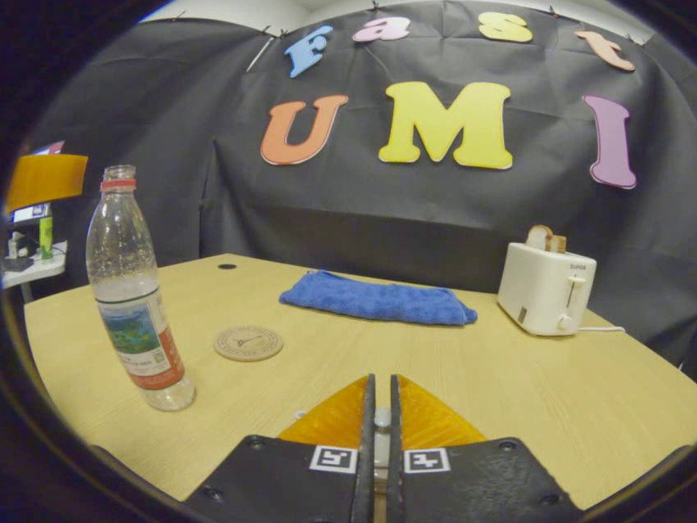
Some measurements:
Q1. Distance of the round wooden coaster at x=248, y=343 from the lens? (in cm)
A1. about 30 centimeters

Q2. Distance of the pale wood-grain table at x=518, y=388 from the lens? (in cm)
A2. about 23 centimeters

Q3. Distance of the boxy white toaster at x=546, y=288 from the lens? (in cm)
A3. about 36 centimeters

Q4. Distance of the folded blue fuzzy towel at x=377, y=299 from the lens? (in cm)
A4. about 46 centimeters

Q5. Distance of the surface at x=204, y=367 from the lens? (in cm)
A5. about 24 centimeters

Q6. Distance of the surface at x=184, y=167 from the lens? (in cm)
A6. about 108 centimeters

